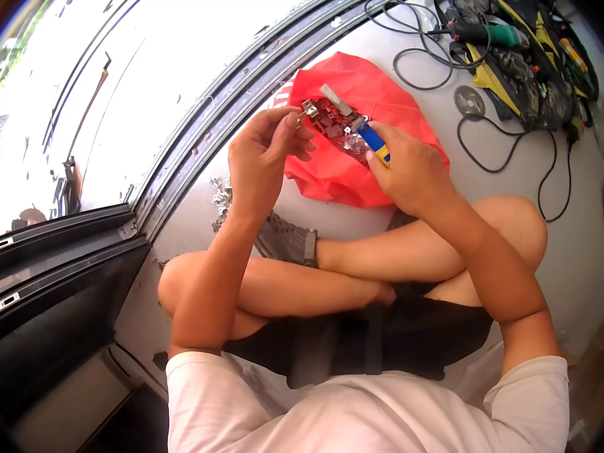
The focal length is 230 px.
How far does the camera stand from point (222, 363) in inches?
10.42

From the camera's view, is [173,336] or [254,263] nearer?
[173,336]

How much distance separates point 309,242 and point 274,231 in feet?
0.237

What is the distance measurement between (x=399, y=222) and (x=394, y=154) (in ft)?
0.759

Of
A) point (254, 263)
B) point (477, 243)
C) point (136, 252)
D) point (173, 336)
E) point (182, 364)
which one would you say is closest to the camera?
point (477, 243)

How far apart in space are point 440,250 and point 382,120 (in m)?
0.251

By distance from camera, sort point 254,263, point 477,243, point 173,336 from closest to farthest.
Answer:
point 477,243
point 173,336
point 254,263

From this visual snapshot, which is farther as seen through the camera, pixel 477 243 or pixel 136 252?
pixel 136 252

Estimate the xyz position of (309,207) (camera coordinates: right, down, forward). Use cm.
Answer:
(1.8, -4.3, 54.1)

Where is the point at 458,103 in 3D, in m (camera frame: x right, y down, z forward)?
(0.389, -0.311, 0.422)

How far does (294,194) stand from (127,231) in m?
0.551

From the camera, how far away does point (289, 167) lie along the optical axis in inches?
18.29

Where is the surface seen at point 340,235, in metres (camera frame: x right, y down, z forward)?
(0.091, 0.022, 0.554)

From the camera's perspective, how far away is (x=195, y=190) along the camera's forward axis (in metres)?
0.582

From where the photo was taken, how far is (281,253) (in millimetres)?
466

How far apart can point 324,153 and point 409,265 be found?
0.258m

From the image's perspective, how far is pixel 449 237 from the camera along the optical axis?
241 millimetres

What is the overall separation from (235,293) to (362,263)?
238 millimetres

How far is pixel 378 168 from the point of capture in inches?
10.59

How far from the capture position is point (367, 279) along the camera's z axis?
0.436 metres

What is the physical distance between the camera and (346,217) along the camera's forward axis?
0.536 m

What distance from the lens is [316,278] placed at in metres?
0.436
